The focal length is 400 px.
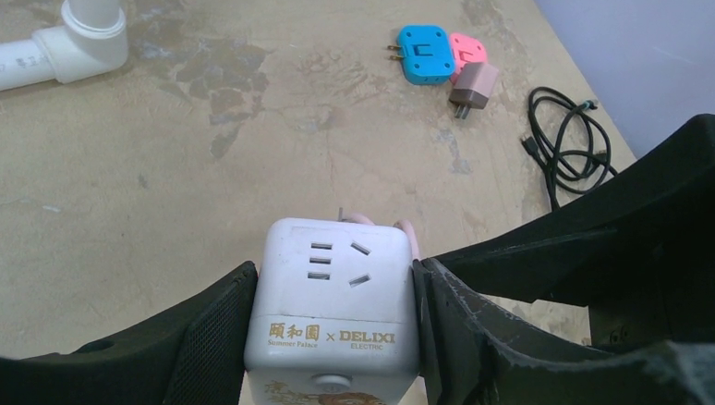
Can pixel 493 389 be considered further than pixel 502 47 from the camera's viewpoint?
No

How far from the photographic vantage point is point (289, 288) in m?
0.131

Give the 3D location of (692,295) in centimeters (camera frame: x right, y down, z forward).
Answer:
(10.5, 2.9, 12.1)

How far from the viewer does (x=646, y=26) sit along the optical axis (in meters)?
0.577

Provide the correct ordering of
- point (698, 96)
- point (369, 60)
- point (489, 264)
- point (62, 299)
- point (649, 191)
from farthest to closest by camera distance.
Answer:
point (698, 96) → point (369, 60) → point (62, 299) → point (489, 264) → point (649, 191)

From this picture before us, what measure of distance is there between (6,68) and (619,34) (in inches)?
29.28

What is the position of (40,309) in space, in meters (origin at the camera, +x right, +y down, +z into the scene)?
(-0.183, 0.062, 0.230)

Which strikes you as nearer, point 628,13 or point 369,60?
point 369,60

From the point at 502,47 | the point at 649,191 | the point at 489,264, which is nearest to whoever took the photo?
the point at 649,191

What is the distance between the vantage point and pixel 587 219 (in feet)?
0.451

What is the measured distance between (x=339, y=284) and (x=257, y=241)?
0.591 ft

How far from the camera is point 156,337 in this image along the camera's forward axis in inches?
3.01

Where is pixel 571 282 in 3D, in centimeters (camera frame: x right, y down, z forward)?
(8.8, 3.3, 16.1)

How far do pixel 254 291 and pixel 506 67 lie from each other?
1.646ft

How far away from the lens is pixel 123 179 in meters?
0.271

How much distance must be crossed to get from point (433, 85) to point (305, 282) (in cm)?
36.4

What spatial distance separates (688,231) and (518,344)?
94 millimetres

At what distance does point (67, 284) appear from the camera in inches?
9.44

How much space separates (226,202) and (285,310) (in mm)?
192

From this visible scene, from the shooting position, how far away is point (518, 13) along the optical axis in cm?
58.4

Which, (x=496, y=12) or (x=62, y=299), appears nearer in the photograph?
(x=62, y=299)

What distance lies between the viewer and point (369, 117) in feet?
1.273

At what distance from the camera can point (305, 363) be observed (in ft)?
0.387
